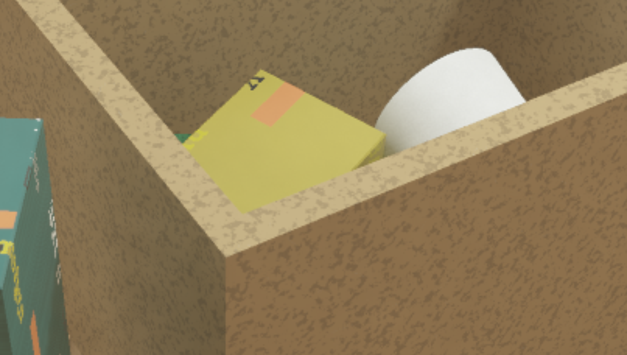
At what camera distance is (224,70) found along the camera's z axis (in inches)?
23.28

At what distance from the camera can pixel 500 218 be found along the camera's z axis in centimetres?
44.2

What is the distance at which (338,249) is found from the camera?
15.69 inches

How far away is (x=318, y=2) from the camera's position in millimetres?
599

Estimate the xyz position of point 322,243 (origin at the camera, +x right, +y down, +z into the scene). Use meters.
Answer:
(0.003, 0.021, 0.392)

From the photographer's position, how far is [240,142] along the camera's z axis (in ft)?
1.74

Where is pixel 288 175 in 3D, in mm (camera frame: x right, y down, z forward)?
(-10, -1, 520)

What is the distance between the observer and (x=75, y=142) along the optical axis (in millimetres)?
459

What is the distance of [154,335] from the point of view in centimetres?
45.5

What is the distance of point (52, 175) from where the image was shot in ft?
1.64

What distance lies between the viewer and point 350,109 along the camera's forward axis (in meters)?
0.66

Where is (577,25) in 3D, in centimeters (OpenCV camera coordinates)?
(13.5, -7.7, 64.3)
